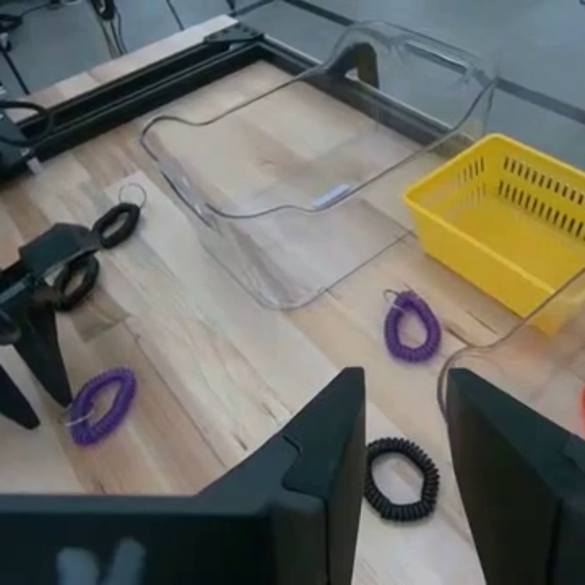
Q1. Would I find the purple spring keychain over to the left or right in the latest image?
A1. Right

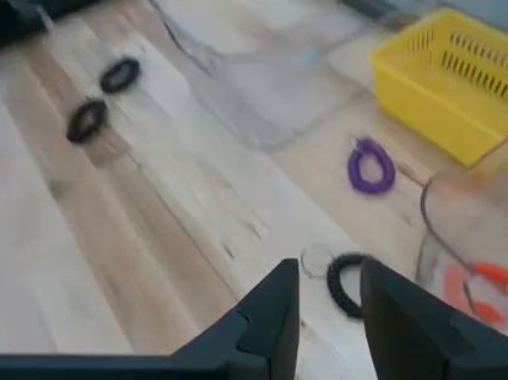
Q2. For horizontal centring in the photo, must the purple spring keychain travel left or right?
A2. Left

